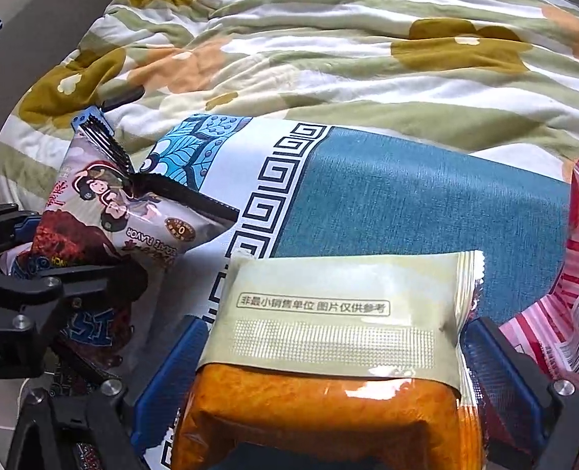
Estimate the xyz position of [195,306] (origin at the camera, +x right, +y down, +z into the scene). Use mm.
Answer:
(-51, 38, 162)

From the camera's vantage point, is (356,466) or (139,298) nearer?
(356,466)

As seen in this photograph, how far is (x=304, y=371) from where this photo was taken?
8.0 cm

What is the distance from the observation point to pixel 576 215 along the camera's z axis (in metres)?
0.074

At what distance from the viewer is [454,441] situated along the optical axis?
6.0 centimetres

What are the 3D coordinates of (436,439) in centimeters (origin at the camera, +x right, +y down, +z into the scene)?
(3.4, 5.1, 6.0)

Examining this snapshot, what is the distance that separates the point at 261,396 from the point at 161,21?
0.901 meters

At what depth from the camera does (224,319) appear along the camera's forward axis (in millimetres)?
100

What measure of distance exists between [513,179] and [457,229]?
47mm

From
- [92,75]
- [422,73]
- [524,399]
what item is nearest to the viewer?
[524,399]

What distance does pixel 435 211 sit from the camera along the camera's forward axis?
14.4 cm

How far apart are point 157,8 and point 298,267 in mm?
918

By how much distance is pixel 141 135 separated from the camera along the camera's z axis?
51.5cm

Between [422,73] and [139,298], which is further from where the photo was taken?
[422,73]

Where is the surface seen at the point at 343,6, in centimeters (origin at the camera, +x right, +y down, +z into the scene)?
(9.4, -47.5, 52.3)

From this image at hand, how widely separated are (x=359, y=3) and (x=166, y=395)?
0.700 m

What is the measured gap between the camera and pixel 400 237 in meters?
0.145

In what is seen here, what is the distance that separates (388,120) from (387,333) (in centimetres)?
35.2

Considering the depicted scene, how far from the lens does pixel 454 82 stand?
1.180 ft

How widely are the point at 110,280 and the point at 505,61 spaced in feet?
1.904

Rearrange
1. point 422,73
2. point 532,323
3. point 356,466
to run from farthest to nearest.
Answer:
point 422,73
point 356,466
point 532,323

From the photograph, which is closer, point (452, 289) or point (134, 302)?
point (452, 289)

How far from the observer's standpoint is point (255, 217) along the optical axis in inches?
6.87
